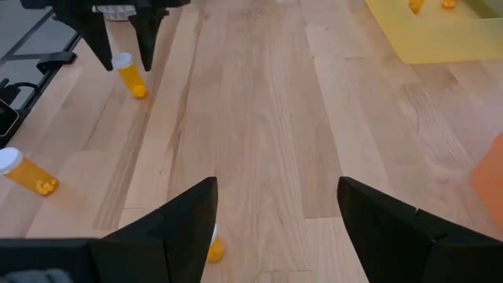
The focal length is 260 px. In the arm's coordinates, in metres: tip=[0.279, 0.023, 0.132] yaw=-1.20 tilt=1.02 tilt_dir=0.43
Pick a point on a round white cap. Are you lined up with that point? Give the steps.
Round white cap: pixel (11, 156)
Going straight down, the gripper lands at: (279, 265)
Error right in the picture: about -0.246 m
Error up in the picture: about 0.082 m
Picture right, in the arm's axes = (cos(yaw), sin(yaw)) = (cos(-1.20), sin(-1.20)) = (0.362, -0.932)
Picture up, in the arm's axes = (-sin(yaw), cos(yaw)) = (0.932, 0.362)
Move = error right * picture right + error up * picture up = -0.246 * (0.362, -0.932) + 0.082 * (0.932, 0.362) = (-0.013, 0.259) m
New position = tip + move = (0.279, 0.023) + (-0.013, 0.259) = (0.266, 0.282) m
Length of the move = sqrt((-0.013)^2 + 0.259^2) = 0.259 m
Lined up (within 0.02 m)? 0.259 >= 0.02, so no
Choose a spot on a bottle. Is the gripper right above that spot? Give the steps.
Bottle: pixel (20, 169)
Going straight down, the gripper lands at: (279, 265)
Error right in the picture: about -0.244 m
Error up in the picture: about 0.074 m
Picture right, in the arm's axes = (cos(yaw), sin(yaw)) = (cos(-1.20), sin(-1.20)) = (0.362, -0.932)
Picture up, in the arm's axes = (-sin(yaw), cos(yaw)) = (0.932, 0.362)
Move = error right * picture right + error up * picture up = -0.244 * (0.362, -0.932) + 0.074 * (0.932, 0.362) = (-0.019, 0.254) m
New position = tip + move = (0.279, 0.023) + (-0.019, 0.254) = (0.260, 0.277) m
Length of the move = sqrt((-0.019)^2 + 0.254^2) = 0.255 m
Lined up (within 0.02 m)? 0.255 >= 0.02, so no
